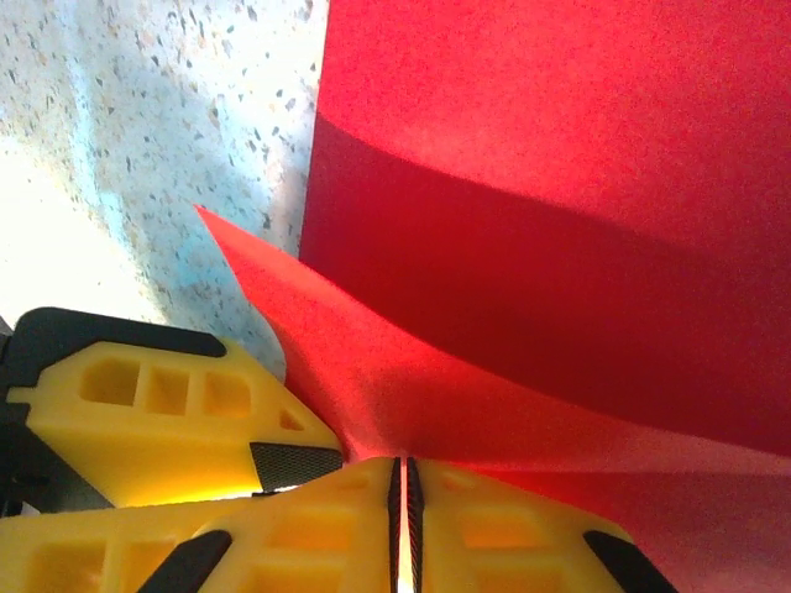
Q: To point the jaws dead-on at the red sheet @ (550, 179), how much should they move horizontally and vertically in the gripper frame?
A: The horizontal and vertical correction to target the red sheet @ (550, 179) is 1.9 centimeters to the right and 5.8 centimeters up.
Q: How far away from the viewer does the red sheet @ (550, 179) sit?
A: From the lens, the red sheet @ (550, 179) is about 6.5 centimeters away.
